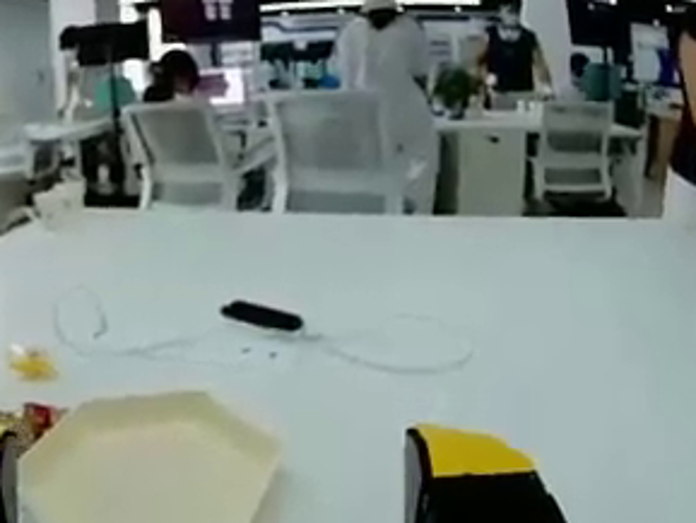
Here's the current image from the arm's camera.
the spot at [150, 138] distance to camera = 2.09 m.
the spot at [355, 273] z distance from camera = 0.83 m.
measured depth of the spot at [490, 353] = 0.60 m.
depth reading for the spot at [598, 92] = 3.33 m.
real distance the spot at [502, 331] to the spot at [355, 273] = 0.28 m.
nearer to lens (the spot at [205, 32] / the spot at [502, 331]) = The spot at [502, 331].
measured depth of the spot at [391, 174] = 1.83 m.
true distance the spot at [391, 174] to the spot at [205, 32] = 1.64 m.
